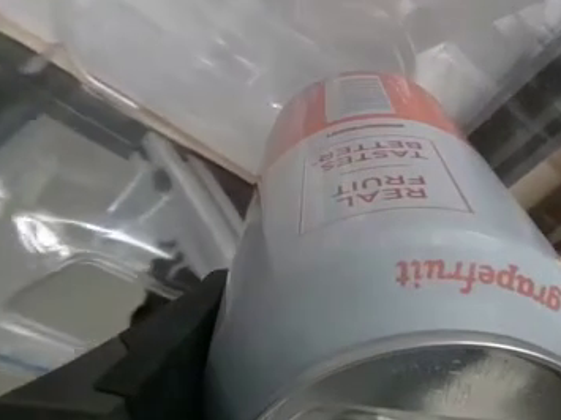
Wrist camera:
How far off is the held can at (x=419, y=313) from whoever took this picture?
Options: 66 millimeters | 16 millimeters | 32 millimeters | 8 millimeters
66 millimeters
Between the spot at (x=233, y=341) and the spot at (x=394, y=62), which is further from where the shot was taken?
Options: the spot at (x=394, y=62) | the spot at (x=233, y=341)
the spot at (x=394, y=62)
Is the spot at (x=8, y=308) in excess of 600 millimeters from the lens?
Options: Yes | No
No
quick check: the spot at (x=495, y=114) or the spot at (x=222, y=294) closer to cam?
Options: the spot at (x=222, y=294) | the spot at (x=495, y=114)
the spot at (x=222, y=294)
